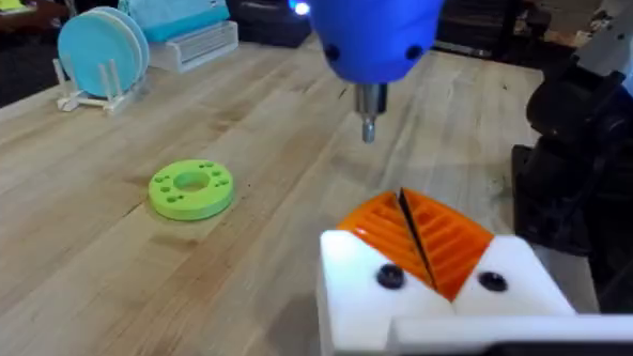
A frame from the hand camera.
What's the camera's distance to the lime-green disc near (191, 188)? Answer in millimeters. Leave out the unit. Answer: 434
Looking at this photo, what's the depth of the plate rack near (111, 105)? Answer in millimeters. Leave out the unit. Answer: 559
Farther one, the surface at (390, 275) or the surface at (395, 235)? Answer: surface at (395, 235)
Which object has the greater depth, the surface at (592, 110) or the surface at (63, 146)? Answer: surface at (63, 146)
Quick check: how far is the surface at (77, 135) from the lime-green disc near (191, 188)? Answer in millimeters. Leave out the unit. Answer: 210
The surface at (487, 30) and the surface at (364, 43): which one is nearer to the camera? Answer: surface at (364, 43)
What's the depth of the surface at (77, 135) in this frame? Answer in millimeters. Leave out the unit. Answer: 514
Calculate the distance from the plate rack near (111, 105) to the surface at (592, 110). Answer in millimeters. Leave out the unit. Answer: 588
